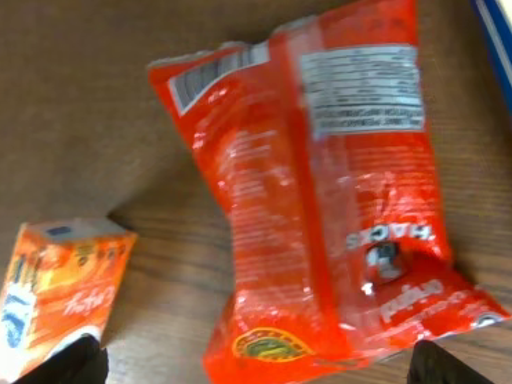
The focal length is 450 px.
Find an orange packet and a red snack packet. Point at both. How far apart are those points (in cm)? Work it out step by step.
Orange packet: at (66, 268), depth ≈ 19.5 cm
Red snack packet: at (296, 108), depth ≈ 15.1 cm
Gap in the image plane ≈ 11.4 cm
Depth gap = 19.5 - 15.1 = 4.4 cm
Distance = sqrt(gap in the image plane^2 + depth gap^2) = sqrt(11.4^2 + 4.4^2) = 12.2 cm
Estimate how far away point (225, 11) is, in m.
0.21
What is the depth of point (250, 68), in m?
0.16
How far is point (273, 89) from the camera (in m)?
0.15
